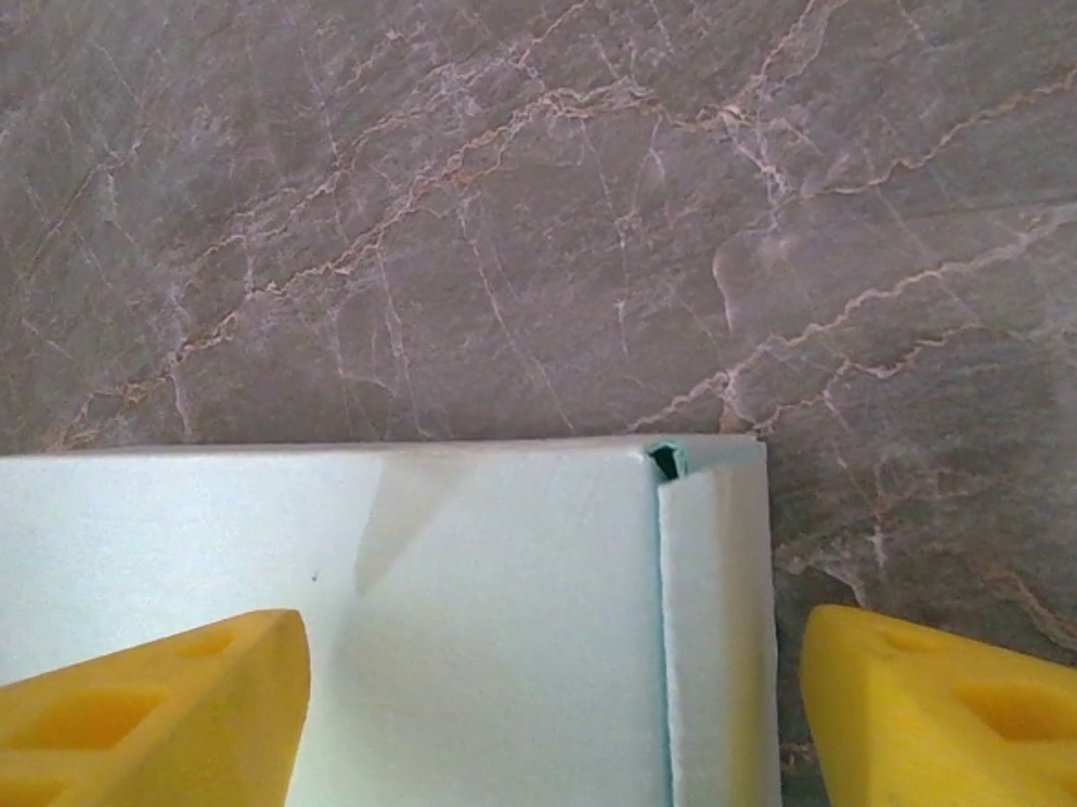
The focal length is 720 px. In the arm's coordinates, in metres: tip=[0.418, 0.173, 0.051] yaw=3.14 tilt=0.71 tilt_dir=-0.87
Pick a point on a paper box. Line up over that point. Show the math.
Paper box: at (537, 616)
Spot straight below the gripper: (554, 640)
Offset right in the picture ≈ 0.000 m
Offset up in the picture ≈ 0.004 m
Picture right, in the arm's axes = (cos(yaw), sin(yaw)) = (cos(3.14), sin(3.14)) = (-1.000, 0.002)
Picture up, in the arm's axes = (-sin(yaw), cos(yaw)) = (-0.002, -1.000)
Move = offset right × picture right + offset up × picture up = 0.000 × (-1.000, 0.002) + 0.004 × (-0.002, -1.000) = (0.000, -0.004) m
New position = tip + move = (0.418, 0.173) + (0.000, -0.004) = (0.418, 0.169) m
Length of the move = √(0.000² + (-0.004)²) = 0.004 m
Lined up already (within 0.02 m)? 0.004 < 0.02, so yes
